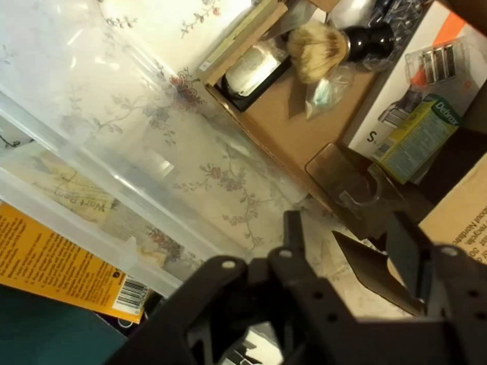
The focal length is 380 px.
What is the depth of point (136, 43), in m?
0.386
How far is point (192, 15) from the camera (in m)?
0.391
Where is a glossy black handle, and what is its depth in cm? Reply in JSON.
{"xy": [372, 40], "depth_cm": 40.5}
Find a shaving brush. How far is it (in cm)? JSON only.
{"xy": [323, 46], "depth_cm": 37.4}
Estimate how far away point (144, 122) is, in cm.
41.0
